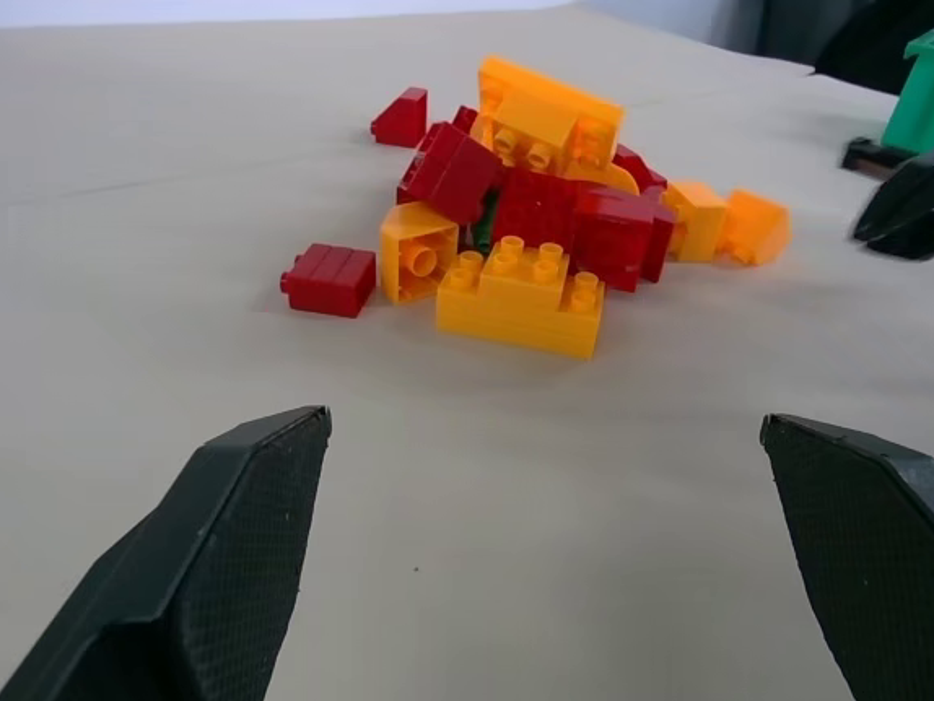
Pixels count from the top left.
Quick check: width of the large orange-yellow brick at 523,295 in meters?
0.039 metres
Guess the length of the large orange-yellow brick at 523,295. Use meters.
0.061 metres
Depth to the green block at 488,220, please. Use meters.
0.265 metres
